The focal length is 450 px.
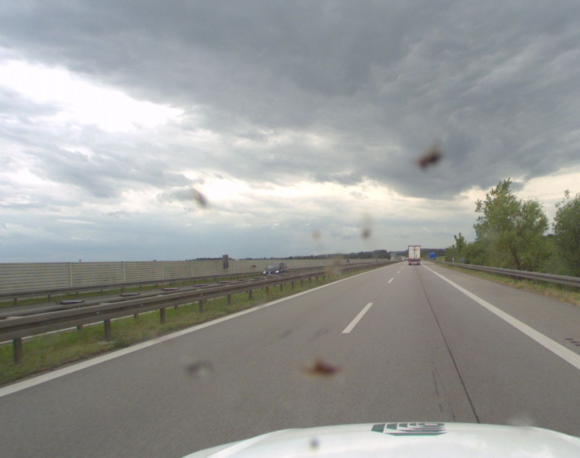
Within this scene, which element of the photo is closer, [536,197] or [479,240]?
[536,197]

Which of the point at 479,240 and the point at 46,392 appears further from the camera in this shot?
the point at 479,240

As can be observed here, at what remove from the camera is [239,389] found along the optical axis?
17.8 feet

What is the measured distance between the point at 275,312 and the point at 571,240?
14.3 m

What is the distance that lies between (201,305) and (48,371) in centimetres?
855

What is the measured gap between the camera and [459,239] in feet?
231

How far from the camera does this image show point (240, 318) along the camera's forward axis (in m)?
12.1

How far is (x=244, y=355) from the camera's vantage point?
7.38 metres

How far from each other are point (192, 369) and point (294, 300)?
1047 centimetres

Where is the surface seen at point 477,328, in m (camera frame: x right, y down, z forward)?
(3.86, 2.01, 8.49)

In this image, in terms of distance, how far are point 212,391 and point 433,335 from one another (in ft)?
14.4

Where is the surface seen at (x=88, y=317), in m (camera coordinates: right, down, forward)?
(-3.37, 1.56, 8.96)

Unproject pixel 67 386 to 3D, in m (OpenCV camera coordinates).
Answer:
(-2.58, 1.91, 6.20)

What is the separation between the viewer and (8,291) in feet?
88.5

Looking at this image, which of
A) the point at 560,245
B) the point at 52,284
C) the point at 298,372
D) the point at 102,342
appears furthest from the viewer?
the point at 52,284

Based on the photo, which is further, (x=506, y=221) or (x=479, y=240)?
(x=479, y=240)

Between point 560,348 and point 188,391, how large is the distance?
539 centimetres

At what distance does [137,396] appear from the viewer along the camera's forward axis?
5499mm

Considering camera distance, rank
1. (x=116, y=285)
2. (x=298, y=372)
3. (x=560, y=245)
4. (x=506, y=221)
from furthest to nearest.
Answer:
(x=506, y=221) → (x=116, y=285) → (x=560, y=245) → (x=298, y=372)

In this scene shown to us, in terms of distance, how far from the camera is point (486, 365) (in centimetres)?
555

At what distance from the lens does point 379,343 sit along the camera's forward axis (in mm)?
7556

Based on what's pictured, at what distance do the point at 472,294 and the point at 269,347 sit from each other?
11242mm

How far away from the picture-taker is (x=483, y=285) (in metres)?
20.4
